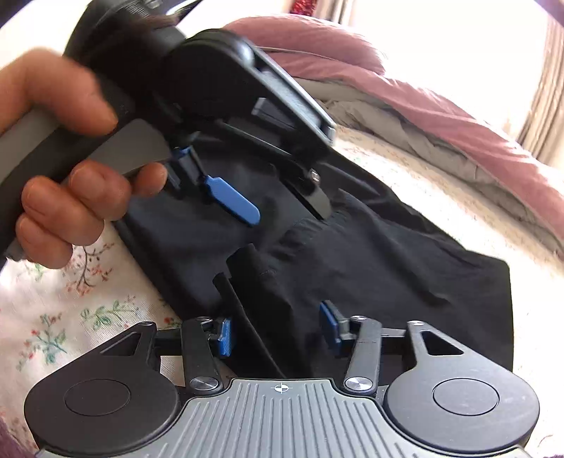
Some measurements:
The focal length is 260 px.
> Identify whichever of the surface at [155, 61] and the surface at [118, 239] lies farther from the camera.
the surface at [118, 239]
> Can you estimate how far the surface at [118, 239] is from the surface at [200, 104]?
approximately 6.7 inches
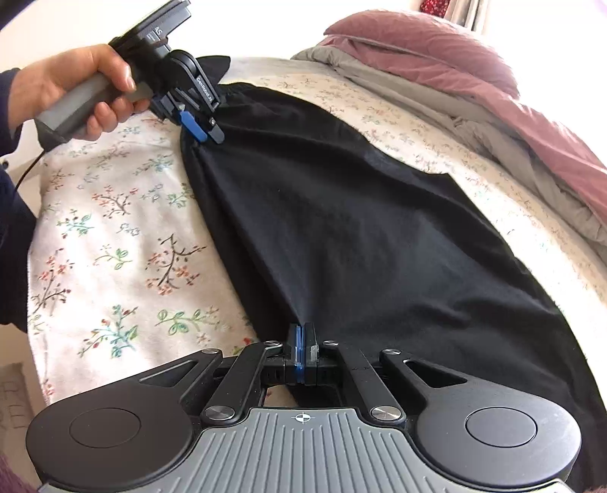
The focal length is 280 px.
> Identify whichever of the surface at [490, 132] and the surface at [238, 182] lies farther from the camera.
the surface at [490, 132]
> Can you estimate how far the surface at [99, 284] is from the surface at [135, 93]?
approximately 7.8 inches
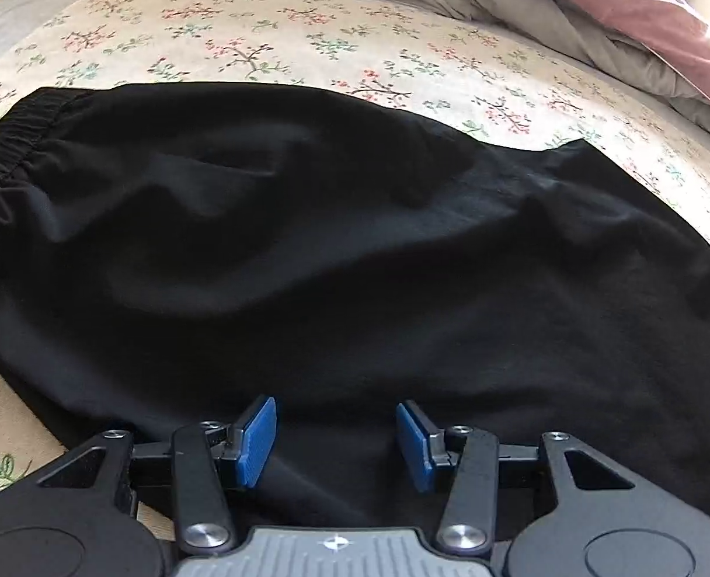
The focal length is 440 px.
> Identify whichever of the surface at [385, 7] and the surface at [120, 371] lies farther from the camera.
the surface at [385, 7]
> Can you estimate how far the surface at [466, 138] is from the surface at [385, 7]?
approximately 12.6 inches
